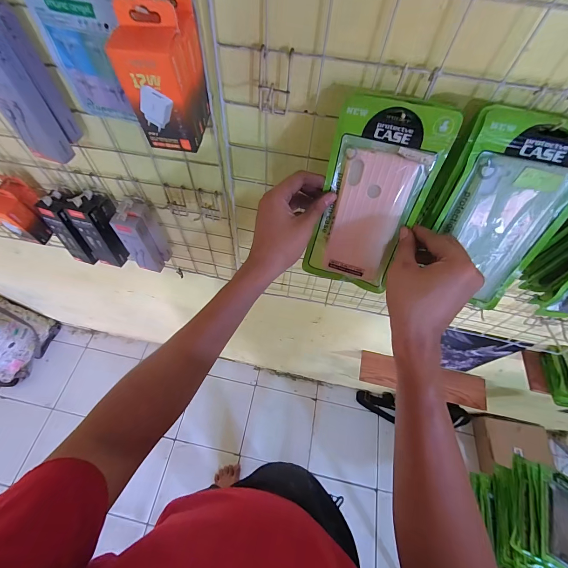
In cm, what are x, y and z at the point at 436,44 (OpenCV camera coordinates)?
(14.1, -22.4, 27.4)

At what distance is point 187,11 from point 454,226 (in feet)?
1.122

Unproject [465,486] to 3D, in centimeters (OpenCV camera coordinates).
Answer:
(17.3, 19.4, 29.8)

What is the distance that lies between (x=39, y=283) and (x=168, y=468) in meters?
0.966

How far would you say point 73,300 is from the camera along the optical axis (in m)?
1.256

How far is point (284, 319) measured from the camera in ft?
3.180

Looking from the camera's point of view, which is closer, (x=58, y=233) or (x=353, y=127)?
(x=353, y=127)

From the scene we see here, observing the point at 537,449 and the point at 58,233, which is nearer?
the point at 58,233

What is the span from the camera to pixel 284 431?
52.39 inches

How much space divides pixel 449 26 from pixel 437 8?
0.019 metres

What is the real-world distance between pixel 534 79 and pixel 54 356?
1.865 meters

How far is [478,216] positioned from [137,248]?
1.815 ft

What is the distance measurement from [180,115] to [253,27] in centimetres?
11.3

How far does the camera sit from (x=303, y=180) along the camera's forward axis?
12.90 inches

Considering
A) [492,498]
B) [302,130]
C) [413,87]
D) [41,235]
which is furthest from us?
[492,498]

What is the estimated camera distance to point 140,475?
48.47 inches

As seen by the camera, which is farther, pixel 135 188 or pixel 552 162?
pixel 135 188

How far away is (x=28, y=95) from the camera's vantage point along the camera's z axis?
1.051 ft

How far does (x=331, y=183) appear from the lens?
1.106 ft

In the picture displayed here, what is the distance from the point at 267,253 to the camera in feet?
1.050

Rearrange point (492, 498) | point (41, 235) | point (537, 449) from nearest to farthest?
point (41, 235) → point (492, 498) → point (537, 449)

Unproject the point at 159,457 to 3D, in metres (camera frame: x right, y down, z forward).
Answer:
(-0.541, 0.744, 1.261)

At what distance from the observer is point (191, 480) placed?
1227mm
